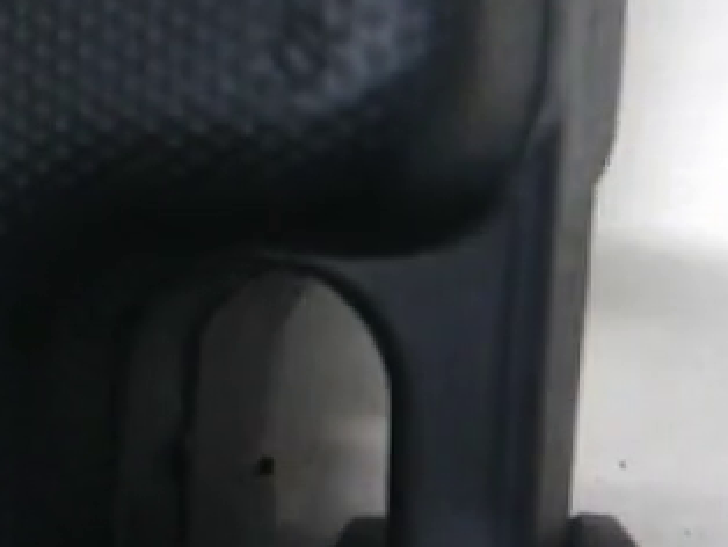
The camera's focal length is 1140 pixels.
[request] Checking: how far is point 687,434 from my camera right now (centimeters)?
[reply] 16.0 centimeters
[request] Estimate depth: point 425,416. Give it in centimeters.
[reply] 9.3 centimeters
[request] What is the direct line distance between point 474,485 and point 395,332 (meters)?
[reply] 0.014 meters
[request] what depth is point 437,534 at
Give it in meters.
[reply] 0.093 meters
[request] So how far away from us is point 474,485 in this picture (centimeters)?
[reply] 9.2 centimeters
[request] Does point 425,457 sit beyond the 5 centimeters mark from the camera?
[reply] yes
